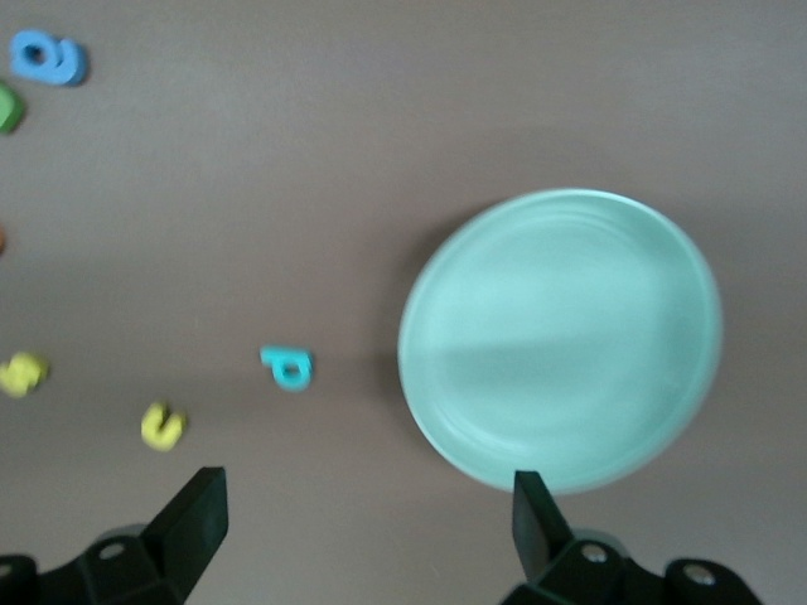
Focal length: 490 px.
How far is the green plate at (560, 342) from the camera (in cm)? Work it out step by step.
Real size ≈ 20.1 cm
Edge pixels: (443, 457), (675, 225)
Apparent size = √((675 − 443)² + (457 − 225)²) = 328 px
Depth = focal length × real size ÷ apparent size = 490 × 20.1 ÷ 328 = 30.0 cm
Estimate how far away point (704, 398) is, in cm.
34.5
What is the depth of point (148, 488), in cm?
34.6
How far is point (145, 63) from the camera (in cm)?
27.1
